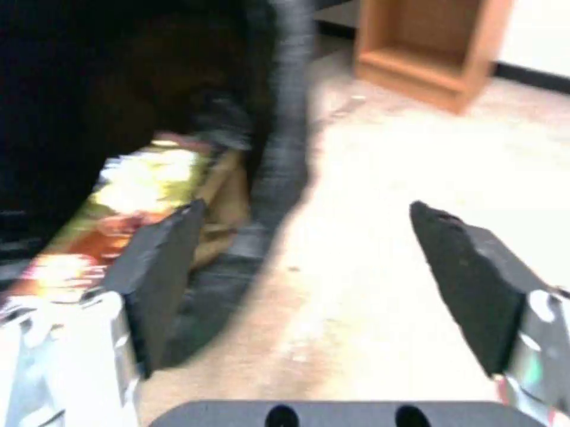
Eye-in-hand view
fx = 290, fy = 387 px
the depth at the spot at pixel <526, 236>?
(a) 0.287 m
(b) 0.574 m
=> b
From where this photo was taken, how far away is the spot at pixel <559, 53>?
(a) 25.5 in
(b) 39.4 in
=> b
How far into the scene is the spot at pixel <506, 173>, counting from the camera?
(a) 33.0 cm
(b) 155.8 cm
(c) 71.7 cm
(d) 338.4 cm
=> c
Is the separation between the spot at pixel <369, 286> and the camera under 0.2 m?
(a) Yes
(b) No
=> b
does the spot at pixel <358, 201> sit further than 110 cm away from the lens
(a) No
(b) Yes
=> a
